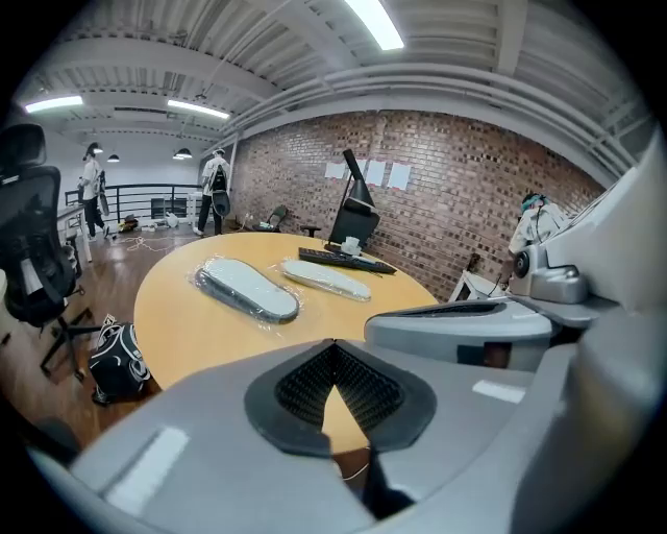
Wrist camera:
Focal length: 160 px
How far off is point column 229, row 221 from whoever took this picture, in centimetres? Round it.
376 cm.

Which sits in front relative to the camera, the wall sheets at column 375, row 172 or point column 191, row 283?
Point column 191, row 283.

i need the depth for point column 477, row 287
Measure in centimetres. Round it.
94 cm.

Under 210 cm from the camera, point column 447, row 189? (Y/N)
Y.

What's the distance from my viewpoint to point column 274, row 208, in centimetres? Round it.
284 cm.

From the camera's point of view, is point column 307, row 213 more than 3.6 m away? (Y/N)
N.

